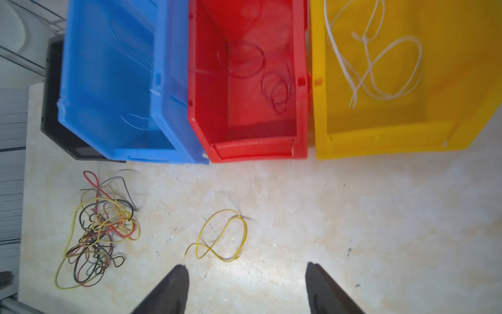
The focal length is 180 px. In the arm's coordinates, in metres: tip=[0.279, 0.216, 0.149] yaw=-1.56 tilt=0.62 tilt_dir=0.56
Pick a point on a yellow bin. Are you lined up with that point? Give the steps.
Yellow bin: pixel (447, 128)
Where the gripper would land if lowered straight down: (286, 215)
Error right in the picture ≈ 0.134 m
Error up in the picture ≈ 0.084 m
Picture right, in the arm's axes = (cos(yaw), sin(yaw)) = (cos(-1.56), sin(-1.56)) = (0.011, -1.000)
Picture up, in the arm's axes = (-sin(yaw), cos(yaw)) = (1.000, 0.011)
Move = error right × picture right + error up × picture up = 0.134 × (0.011, -1.000) + 0.084 × (1.000, 0.011) = (0.085, -0.133) m
Target = tip + move = (0.279, 0.216) + (0.085, -0.133) = (0.364, 0.083) m
Distance to move = √(0.085² + (-0.133)²) = 0.158 m
Lined up (within 0.02 m)? 0.158 ≥ 0.02, so no
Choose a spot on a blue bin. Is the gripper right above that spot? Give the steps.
Blue bin: pixel (124, 112)
Where the gripper would land if lowered straight down: (286, 215)
Error right in the picture ≈ -0.229 m
Error up in the picture ≈ 0.132 m
Picture right, in the arm's axes = (cos(yaw), sin(yaw)) = (cos(-1.56), sin(-1.56)) = (0.011, -1.000)
Picture up, in the arm's axes = (-sin(yaw), cos(yaw)) = (1.000, 0.011)
Move = error right × picture right + error up × picture up = -0.229 × (0.011, -1.000) + 0.132 × (1.000, 0.011) = (0.129, 0.230) m
Target = tip + move = (0.279, 0.216) + (0.129, 0.230) = (0.408, 0.446) m
Distance to move = √(0.129² + 0.230²) = 0.264 m
Lined up (within 0.02 m)? 0.264 ≥ 0.02, so no
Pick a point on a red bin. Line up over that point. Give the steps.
Red bin: pixel (248, 94)
Where the gripper would land if lowered straight down: (286, 215)
Error right in the picture ≈ -0.050 m
Error up in the picture ≈ 0.153 m
Picture right, in the arm's axes = (cos(yaw), sin(yaw)) = (cos(-1.56), sin(-1.56)) = (0.011, -1.000)
Picture up, in the arm's axes = (-sin(yaw), cos(yaw)) = (1.000, 0.011)
Move = error right × picture right + error up × picture up = -0.050 × (0.011, -1.000) + 0.153 × (1.000, 0.011) = (0.152, 0.052) m
Target = tip + move = (0.279, 0.216) + (0.152, 0.052) = (0.431, 0.268) m
Distance to move = √(0.152² + 0.052²) = 0.161 m
Lined up before moving (within 0.02 m)? 0.161 ≥ 0.02, so no
